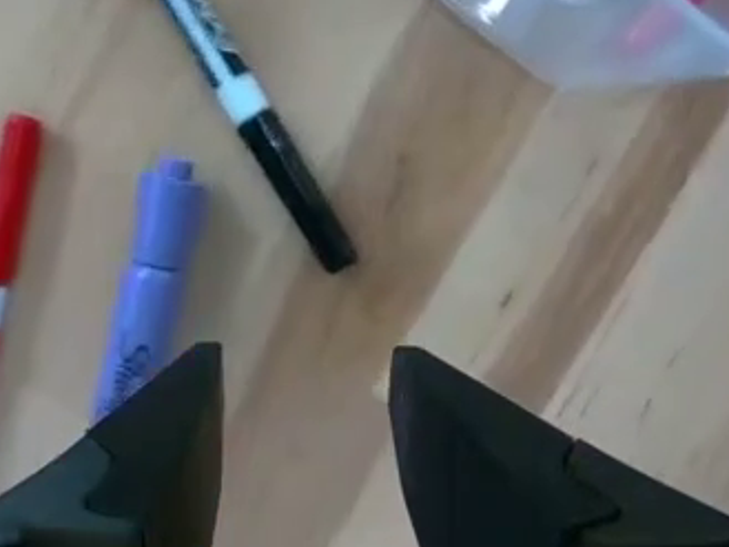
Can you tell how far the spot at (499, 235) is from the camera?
The spot at (499, 235) sits 8.1 inches from the camera.

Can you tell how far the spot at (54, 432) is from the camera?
The spot at (54, 432) sits 7.6 inches from the camera.

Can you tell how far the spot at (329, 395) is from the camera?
The spot at (329, 395) sits 8.0 inches from the camera.

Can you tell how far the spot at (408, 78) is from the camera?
The spot at (408, 78) sits 7.8 inches from the camera.

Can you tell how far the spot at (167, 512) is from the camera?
The spot at (167, 512) sits 2.4 inches from the camera.

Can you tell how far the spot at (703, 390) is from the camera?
The spot at (703, 390) sits 8.5 inches from the camera.

